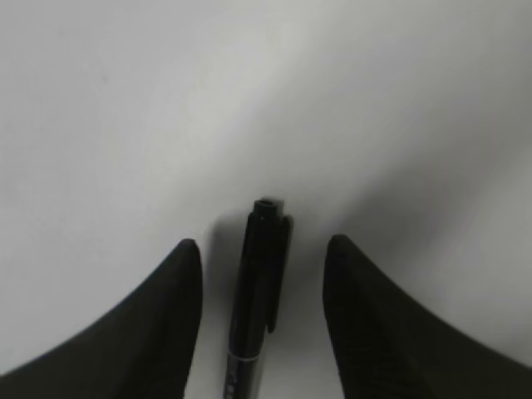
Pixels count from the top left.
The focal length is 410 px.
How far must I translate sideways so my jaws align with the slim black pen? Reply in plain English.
Should be 0.002 m to the left.
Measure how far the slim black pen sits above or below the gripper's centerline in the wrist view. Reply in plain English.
Move 0.011 m down.
